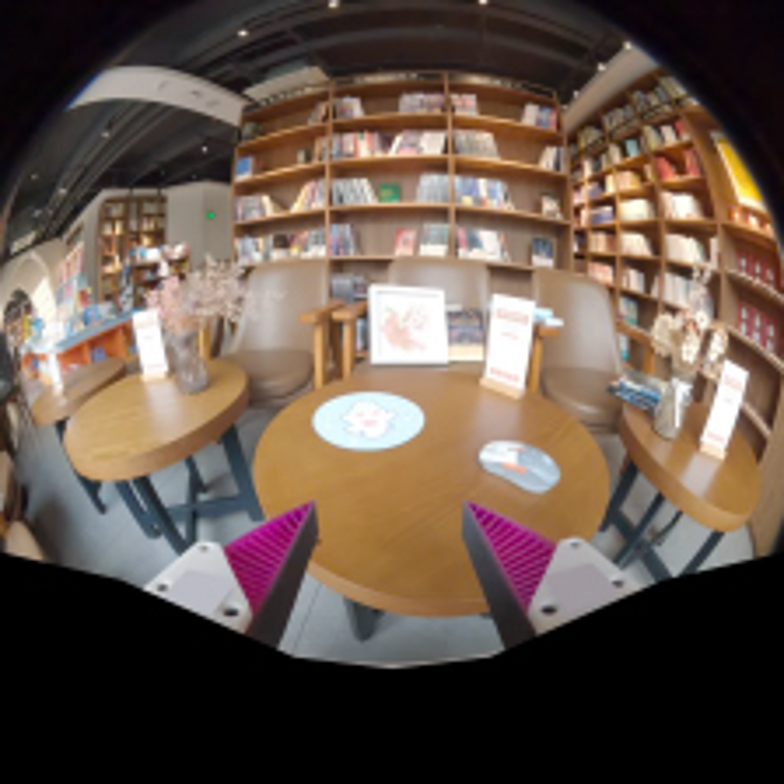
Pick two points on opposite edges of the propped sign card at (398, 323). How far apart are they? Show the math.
Actual span ≈ 29.0 cm
Endpoints: (369, 323), (446, 323)
Apparent span = 446 - 369 = 77 px
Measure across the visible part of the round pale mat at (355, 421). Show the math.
Actual span ≈ 19.3 cm
Endpoints: (313, 421), (421, 421)
Apparent span = 421 - 313 = 108 px
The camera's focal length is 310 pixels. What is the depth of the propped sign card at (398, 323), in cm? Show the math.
Distance from the camera = focal length * actual span / apparent span = 310 * 29.0 / 77 = 116.8 cm
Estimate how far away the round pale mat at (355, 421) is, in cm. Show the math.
Distance from the camera = focal length * actual span / apparent span = 310 * 19.3 / 108 = 55.4 cm
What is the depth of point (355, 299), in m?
2.13
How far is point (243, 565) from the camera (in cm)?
8.8
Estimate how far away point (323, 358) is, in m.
1.09
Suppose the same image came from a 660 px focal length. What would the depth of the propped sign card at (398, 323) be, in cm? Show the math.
Distance from the camera = focal length * actual span / apparent span = 660 * 29.0 / 77 = 248.6 cm
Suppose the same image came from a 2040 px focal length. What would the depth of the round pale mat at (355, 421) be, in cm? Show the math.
Distance from the camera = focal length * actual span / apparent span = 2040 * 19.3 / 108 = 364.6 cm
